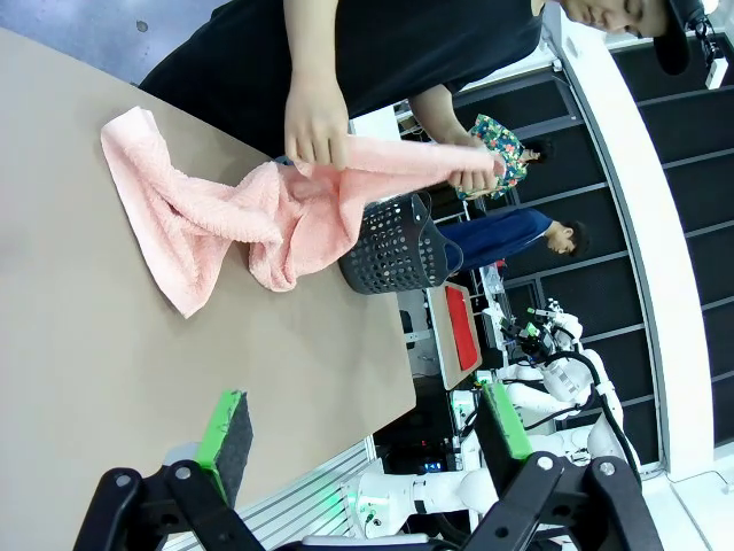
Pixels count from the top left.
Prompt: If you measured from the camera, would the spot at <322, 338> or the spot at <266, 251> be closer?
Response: the spot at <266, 251>

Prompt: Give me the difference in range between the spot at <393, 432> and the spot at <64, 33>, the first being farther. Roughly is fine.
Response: 108 cm

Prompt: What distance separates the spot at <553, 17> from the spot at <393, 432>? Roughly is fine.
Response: 407 cm

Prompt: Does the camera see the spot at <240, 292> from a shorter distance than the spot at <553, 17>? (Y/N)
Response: Y

